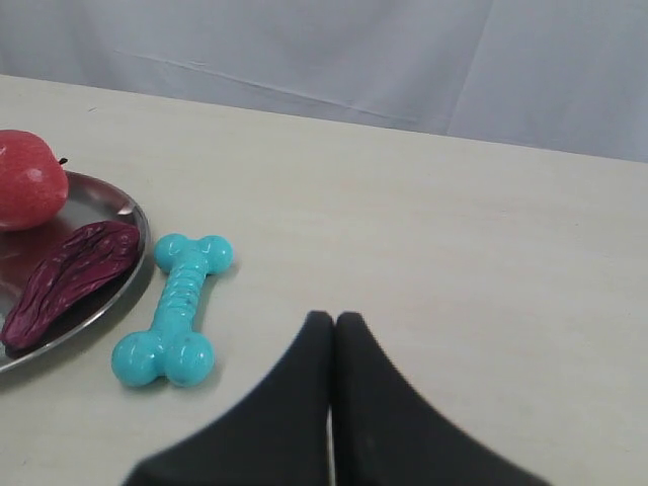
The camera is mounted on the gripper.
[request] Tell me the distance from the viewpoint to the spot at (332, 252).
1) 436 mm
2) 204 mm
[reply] 1
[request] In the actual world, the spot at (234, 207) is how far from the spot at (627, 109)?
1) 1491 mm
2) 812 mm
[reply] 2
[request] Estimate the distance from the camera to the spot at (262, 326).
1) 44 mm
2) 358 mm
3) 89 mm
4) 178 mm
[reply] 2
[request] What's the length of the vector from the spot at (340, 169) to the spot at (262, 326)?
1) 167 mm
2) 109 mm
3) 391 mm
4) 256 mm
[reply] 4
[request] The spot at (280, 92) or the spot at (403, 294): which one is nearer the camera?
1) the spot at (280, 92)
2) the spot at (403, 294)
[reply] 2
